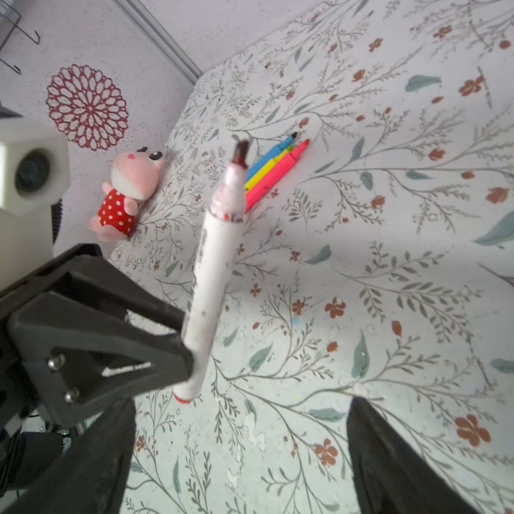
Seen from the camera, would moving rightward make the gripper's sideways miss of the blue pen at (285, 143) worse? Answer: No.
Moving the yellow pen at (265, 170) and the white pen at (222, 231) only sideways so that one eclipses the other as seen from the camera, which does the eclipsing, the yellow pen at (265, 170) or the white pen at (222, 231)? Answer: The white pen.
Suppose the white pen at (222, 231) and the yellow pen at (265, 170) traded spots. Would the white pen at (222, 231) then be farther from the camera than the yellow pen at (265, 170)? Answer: Yes.
